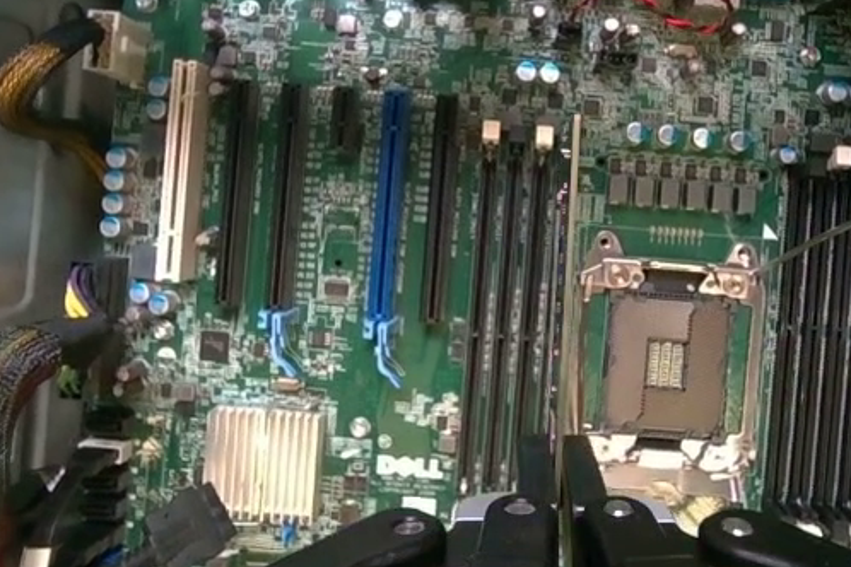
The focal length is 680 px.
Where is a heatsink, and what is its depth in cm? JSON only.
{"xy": [265, 453], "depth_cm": 26.5}
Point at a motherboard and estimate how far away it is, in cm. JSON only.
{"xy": [428, 231], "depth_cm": 26.7}
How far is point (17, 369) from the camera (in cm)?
19.3
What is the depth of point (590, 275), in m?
0.27
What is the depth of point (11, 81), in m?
0.20
